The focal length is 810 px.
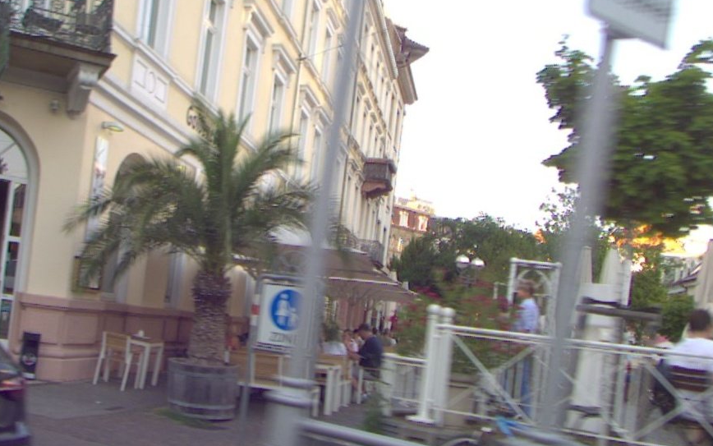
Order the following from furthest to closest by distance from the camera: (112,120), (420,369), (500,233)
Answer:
(500,233) → (112,120) → (420,369)

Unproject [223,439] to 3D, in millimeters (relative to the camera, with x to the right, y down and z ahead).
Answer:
(-1477, 2300, 8693)

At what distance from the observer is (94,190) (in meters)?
12.4

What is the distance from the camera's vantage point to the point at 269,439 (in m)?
9.48

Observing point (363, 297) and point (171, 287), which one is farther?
point (363, 297)

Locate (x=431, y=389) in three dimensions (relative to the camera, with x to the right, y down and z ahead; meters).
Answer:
(0.62, 1.37, 6.96)

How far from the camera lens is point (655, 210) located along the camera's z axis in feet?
23.8

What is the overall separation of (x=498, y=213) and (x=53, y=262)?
2375 inches

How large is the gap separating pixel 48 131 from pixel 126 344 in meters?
3.29

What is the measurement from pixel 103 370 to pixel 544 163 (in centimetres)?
847

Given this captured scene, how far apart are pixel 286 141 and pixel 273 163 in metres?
0.32

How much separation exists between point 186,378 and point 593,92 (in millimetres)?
8734

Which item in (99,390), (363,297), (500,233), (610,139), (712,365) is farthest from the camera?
(500,233)

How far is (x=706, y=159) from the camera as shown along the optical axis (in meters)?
7.16

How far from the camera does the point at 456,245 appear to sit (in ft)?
227

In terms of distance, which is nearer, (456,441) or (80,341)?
(456,441)

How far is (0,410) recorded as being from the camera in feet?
14.1

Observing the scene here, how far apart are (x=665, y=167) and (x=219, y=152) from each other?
593cm

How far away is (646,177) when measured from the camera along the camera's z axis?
275 inches

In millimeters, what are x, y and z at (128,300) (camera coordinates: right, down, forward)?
(-4262, 1360, 14647)

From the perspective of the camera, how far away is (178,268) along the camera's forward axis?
691 inches

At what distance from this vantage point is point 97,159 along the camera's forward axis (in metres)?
12.4

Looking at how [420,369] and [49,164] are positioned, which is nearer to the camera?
[420,369]
